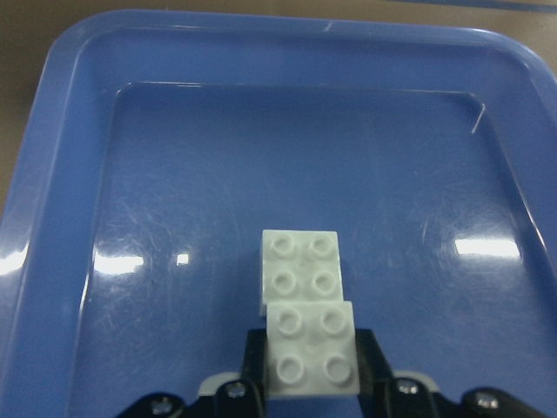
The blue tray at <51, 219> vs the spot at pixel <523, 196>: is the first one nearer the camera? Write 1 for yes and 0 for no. 1
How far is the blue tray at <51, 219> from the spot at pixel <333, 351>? about 118 millimetres
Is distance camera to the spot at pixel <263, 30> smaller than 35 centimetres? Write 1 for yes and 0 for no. 1
